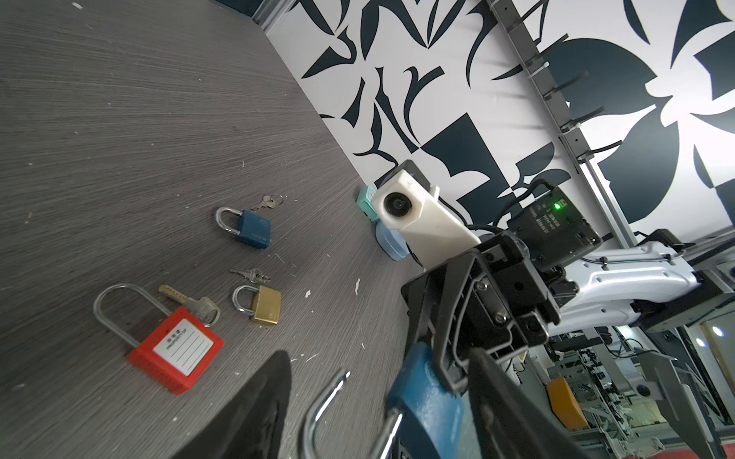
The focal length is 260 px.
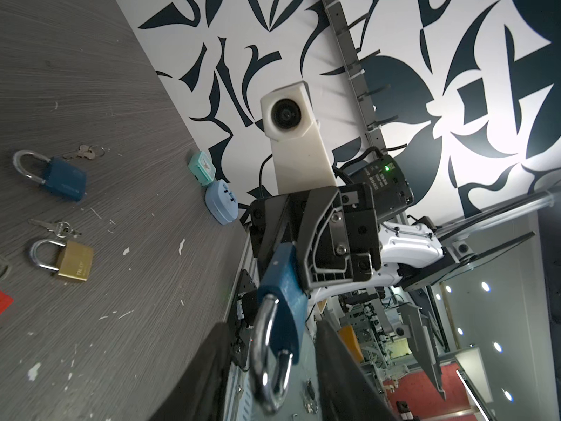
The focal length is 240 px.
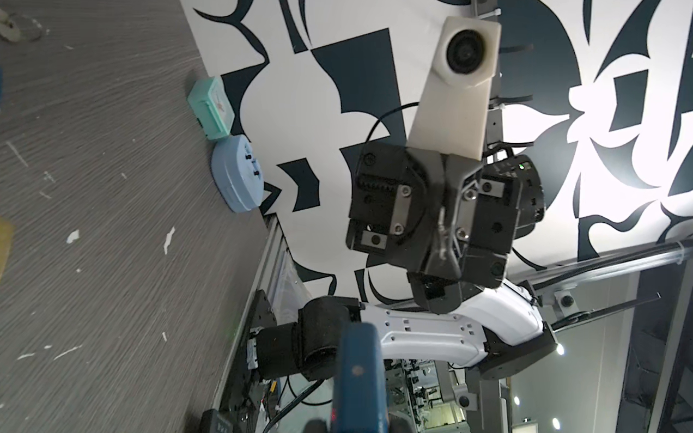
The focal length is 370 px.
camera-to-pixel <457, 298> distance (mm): 342
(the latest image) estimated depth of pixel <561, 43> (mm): 624
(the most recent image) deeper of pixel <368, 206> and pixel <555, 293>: pixel <555, 293>
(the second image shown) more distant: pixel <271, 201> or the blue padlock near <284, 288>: pixel <271, 201>
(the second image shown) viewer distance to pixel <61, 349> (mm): 205
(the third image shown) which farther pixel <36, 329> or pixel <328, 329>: pixel <328, 329>
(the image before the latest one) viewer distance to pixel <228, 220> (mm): 577
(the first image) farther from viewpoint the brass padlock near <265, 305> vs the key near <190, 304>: brass padlock
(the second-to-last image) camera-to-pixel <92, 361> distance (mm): 225
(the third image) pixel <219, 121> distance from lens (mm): 503
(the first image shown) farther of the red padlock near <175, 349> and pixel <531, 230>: pixel <531, 230>
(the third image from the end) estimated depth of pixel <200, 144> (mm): 317
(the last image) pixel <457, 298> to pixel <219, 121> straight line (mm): 374
